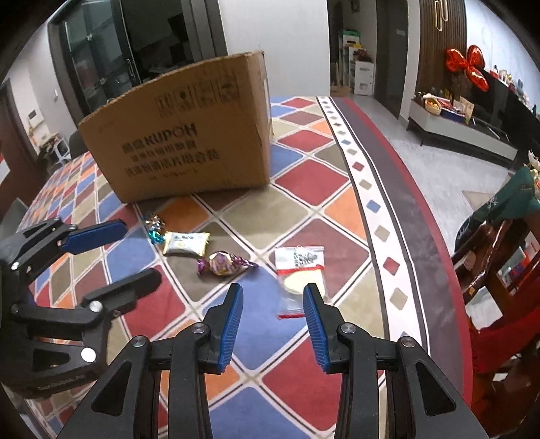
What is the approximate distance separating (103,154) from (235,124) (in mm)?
178

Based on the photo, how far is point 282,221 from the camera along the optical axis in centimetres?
20.9

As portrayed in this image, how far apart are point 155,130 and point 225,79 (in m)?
0.09

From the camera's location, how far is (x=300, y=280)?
0.16 metres

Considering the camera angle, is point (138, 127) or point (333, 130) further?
point (333, 130)

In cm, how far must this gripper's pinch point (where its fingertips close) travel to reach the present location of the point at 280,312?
3.5

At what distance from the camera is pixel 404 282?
6.00 inches

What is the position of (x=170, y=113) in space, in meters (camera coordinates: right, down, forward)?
(-0.097, -0.113, 0.156)

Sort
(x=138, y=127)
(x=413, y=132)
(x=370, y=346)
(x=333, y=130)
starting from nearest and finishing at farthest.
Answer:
(x=370, y=346) → (x=138, y=127) → (x=333, y=130) → (x=413, y=132)

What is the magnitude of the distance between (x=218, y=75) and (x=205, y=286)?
7.22 inches

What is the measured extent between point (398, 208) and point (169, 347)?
0.24m

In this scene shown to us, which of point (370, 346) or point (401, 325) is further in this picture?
point (401, 325)

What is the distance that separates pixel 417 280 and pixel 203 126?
24.4cm

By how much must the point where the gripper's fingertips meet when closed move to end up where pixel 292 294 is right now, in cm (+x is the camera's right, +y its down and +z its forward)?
(1.3, 1.1, 2.5)

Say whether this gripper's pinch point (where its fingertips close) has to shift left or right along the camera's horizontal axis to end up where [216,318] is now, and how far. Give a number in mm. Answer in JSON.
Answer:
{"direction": "left", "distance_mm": 27}

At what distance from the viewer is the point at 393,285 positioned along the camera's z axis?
153 millimetres

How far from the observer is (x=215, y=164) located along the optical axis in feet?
0.69

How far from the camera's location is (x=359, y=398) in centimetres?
4.2

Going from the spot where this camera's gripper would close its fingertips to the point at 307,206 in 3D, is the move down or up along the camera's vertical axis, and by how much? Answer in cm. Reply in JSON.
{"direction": "up", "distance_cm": 6.4}

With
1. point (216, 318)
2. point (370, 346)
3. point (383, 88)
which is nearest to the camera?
point (370, 346)

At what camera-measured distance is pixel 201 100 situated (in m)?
0.15

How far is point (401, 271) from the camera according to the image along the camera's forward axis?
15.9 centimetres

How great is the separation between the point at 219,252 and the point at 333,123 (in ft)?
1.06

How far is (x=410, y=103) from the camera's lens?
1.50m

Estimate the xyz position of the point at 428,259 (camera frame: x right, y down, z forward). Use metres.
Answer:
(0.151, 0.026, 0.159)

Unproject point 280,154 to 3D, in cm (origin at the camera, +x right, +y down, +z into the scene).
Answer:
(1.1, -11.3, 28.5)

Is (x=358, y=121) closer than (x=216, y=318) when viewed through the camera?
No
